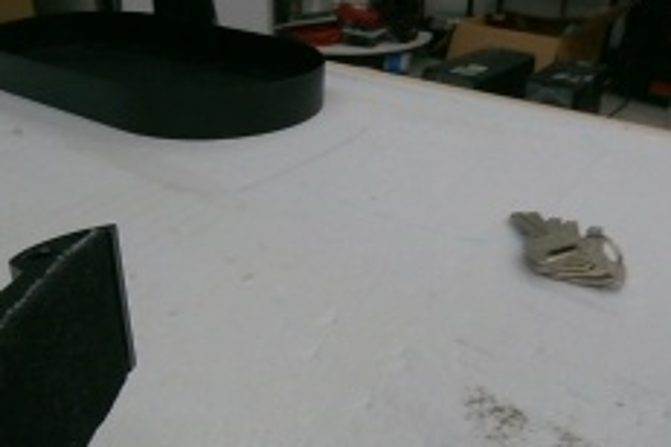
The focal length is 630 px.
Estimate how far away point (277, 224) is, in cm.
28.1
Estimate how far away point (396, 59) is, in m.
2.907
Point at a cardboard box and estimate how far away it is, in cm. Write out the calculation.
Pixel: (559, 42)
Edge pixels: (451, 46), (604, 37)
Size in pixels = sqrt((604 - 451)^2 + (46 - 37)^2) = 153 px
True size ≈ 63.0 cm
Distance from the camera = focal length * true size / size in pixels = 630 * 63.0 / 153 = 259.4 cm
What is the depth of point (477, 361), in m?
0.204
